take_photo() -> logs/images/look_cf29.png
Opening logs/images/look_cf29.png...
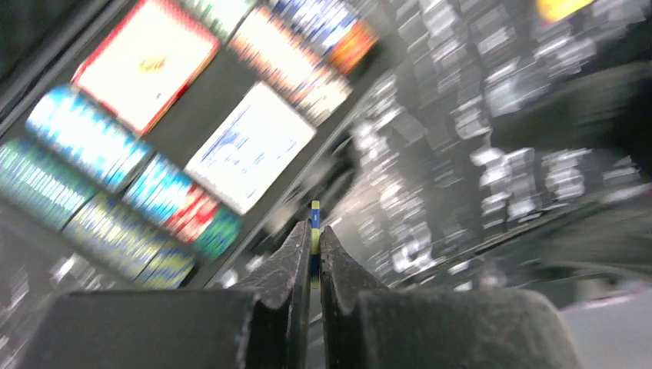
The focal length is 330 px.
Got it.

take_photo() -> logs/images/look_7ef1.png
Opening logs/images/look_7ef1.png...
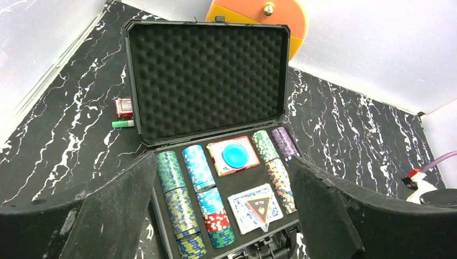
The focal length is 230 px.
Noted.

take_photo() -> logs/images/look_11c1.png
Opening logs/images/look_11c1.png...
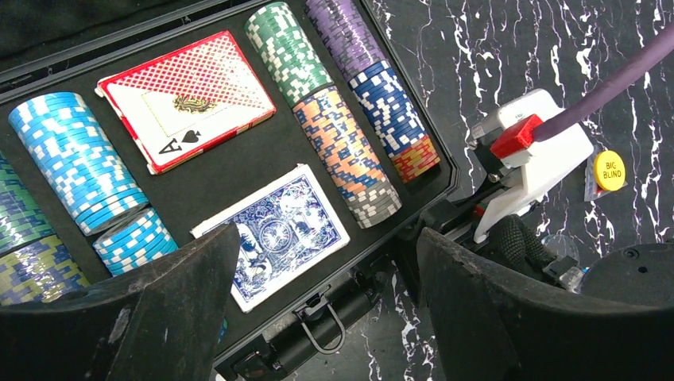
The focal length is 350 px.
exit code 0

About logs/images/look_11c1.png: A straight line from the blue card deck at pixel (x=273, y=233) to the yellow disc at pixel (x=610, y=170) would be 0.429 m long.
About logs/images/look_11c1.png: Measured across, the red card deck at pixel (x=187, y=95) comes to 0.090 m.
